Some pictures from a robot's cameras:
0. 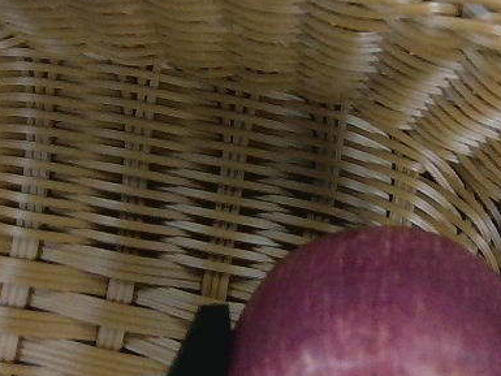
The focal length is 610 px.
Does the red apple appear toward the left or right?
right
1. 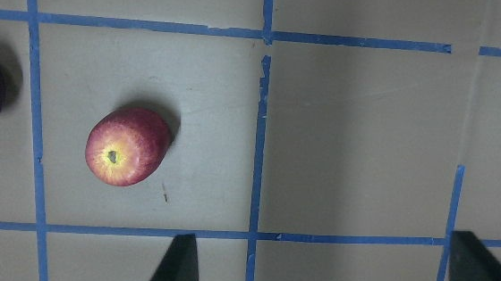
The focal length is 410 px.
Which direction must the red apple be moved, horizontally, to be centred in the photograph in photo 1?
right
